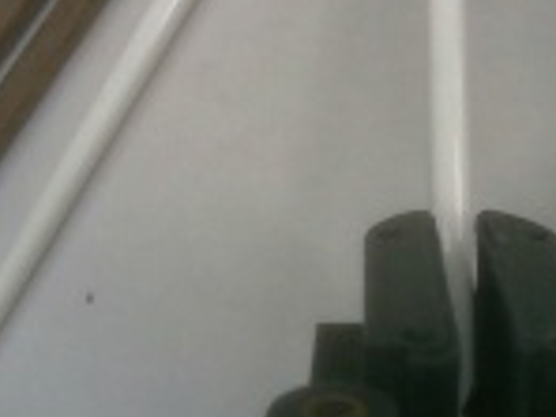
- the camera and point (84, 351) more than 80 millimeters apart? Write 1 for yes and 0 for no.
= 1
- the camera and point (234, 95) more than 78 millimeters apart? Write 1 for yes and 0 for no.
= 1
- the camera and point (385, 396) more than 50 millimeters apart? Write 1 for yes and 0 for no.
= 1
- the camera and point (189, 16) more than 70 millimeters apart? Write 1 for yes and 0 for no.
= 1
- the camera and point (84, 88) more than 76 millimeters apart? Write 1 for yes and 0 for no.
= 1
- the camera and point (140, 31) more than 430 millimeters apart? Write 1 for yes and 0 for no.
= 0
